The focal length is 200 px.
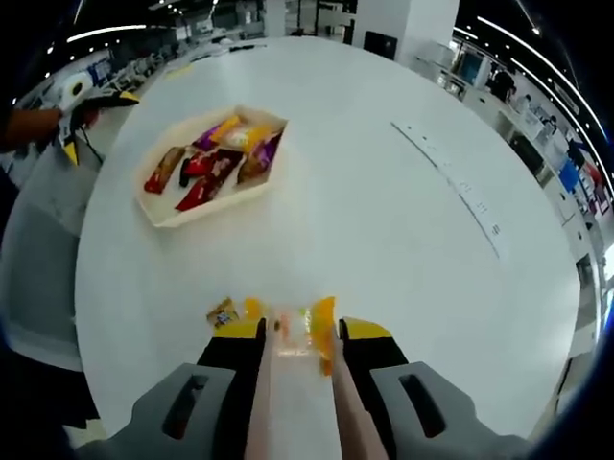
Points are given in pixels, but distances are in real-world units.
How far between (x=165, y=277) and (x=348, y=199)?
0.206 meters

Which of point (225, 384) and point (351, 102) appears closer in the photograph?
point (225, 384)

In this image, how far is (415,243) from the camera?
19.0 cm

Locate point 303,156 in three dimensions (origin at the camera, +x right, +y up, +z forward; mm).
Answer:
(0, 95, 246)

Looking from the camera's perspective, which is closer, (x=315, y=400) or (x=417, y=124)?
(x=315, y=400)

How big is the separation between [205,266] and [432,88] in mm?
910

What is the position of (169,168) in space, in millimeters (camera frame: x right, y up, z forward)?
(-176, 82, 214)

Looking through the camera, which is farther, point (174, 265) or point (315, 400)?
point (174, 265)

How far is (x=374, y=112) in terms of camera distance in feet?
1.075

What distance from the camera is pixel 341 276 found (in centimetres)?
17.2

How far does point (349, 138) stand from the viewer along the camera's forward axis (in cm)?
27.3

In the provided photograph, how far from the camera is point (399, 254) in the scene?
0.183 meters

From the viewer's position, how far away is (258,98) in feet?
1.115

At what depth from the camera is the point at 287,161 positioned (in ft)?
0.789

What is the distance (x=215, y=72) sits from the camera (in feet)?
1.585

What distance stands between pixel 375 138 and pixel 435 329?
10.69 inches

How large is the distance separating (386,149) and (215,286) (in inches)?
11.04

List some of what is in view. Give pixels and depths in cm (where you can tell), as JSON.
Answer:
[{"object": "white table", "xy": [384, 192], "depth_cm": 22.3}, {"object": "yellow-and-clear wrapped snack", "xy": [305, 331]}, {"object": "hexagonal tray", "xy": [158, 213], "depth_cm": 19.0}]
